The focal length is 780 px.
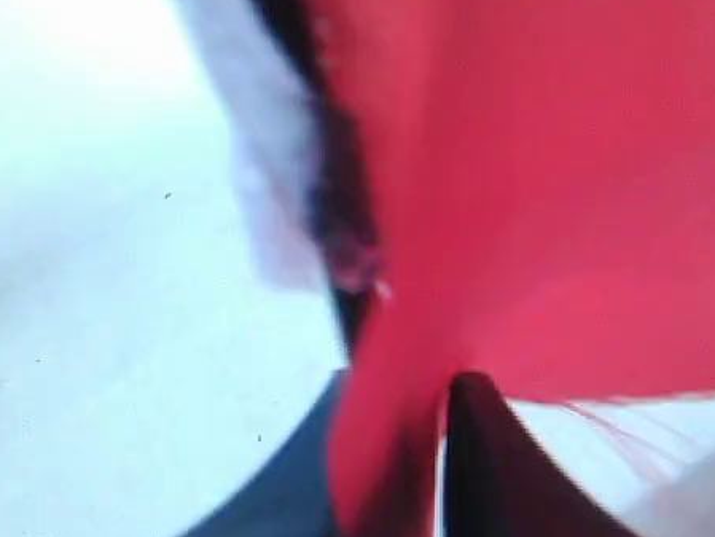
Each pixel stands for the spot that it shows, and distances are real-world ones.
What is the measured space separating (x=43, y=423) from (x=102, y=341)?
0.035 meters

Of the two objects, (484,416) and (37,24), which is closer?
(484,416)

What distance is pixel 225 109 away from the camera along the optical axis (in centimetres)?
38.7

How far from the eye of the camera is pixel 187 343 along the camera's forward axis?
291 millimetres

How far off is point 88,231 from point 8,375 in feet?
0.245

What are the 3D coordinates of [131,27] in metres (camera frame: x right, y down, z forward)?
(-0.138, -0.147, 0.481)

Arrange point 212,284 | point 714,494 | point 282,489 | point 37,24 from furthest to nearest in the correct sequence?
1. point 37,24
2. point 212,284
3. point 714,494
4. point 282,489

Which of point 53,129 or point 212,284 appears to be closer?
point 212,284

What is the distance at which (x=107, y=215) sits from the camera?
36.2 centimetres

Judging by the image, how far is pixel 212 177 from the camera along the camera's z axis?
35.4 cm

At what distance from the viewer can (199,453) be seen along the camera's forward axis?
0.257 metres

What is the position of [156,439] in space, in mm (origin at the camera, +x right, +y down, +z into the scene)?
(-66, 56, 267)

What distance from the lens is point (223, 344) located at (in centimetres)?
28.4

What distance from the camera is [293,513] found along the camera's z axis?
0.270 ft

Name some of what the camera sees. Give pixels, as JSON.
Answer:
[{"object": "red flag", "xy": [599, 120]}]

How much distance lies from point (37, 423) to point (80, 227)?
4.11 inches

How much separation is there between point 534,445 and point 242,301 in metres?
0.210

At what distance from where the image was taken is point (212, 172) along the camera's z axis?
1.167ft
